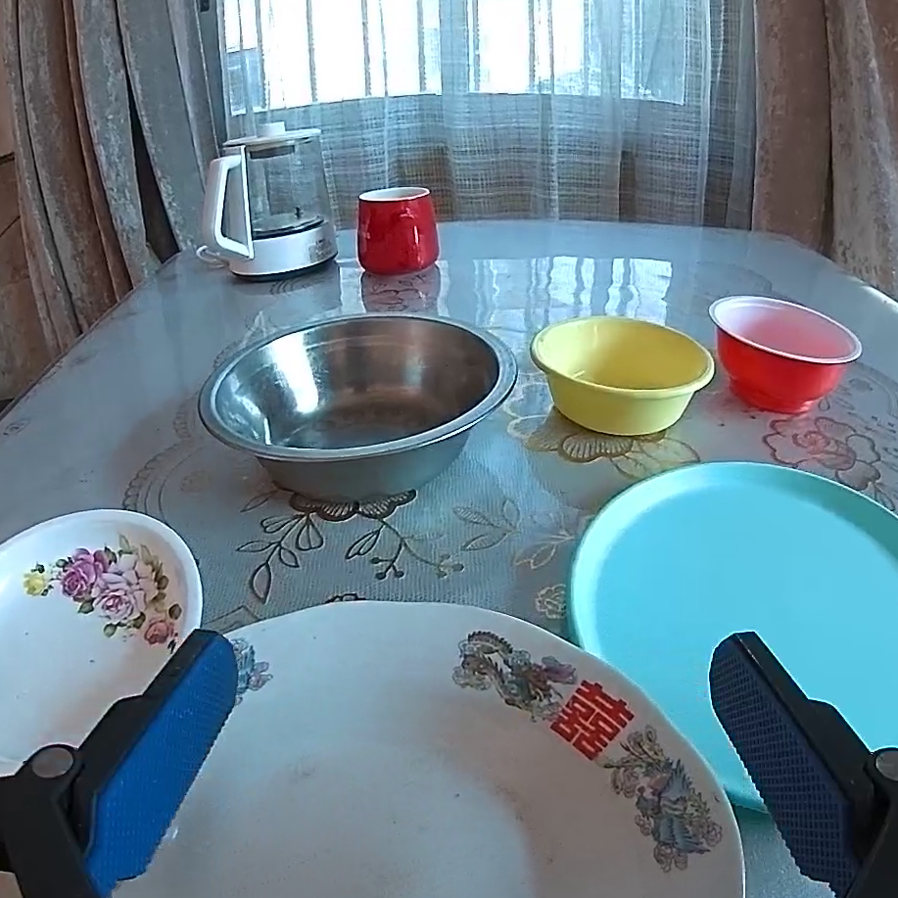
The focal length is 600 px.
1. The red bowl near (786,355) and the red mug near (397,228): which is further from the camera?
The red mug
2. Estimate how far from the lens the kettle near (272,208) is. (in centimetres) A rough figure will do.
61 cm
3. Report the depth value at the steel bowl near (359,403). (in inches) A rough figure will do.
15 in
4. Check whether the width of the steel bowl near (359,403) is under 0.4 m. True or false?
True
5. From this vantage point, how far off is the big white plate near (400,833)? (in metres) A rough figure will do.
0.16 m
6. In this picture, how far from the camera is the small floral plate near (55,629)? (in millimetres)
226 mm
